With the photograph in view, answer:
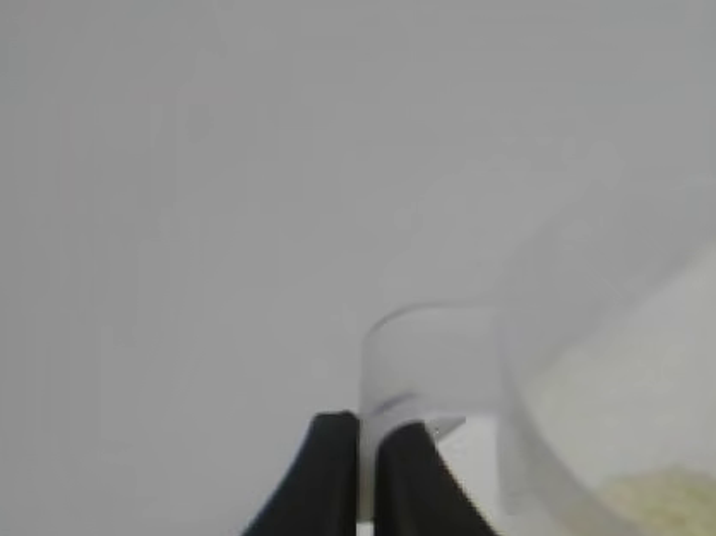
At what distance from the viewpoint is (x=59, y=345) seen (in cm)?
42.0

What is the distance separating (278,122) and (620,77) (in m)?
0.187

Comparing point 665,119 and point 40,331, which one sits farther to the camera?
point 665,119

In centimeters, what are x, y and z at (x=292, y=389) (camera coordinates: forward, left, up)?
(43.3, 3.2, -6.0)

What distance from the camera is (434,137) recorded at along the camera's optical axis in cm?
45.4

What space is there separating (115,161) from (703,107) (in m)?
0.314

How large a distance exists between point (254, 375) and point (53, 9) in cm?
20.2

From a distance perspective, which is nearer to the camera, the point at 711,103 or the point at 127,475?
the point at 127,475

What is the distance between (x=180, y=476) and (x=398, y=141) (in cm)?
19.7

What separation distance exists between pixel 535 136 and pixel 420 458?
381 millimetres

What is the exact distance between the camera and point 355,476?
4.08 inches

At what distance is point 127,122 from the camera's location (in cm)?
43.1

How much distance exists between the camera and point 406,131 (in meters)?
0.452

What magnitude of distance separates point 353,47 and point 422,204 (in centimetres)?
8.7

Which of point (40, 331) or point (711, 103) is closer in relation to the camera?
point (40, 331)

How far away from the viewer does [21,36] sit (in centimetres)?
42.8

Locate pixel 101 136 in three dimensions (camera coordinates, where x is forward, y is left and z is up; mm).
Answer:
(429, 123, 64)

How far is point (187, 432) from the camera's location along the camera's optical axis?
16.76 inches

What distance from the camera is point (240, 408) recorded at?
429 mm

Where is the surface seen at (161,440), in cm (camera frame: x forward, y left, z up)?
(42.4, 9.4, -8.3)

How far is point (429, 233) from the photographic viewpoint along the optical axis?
1.476 ft
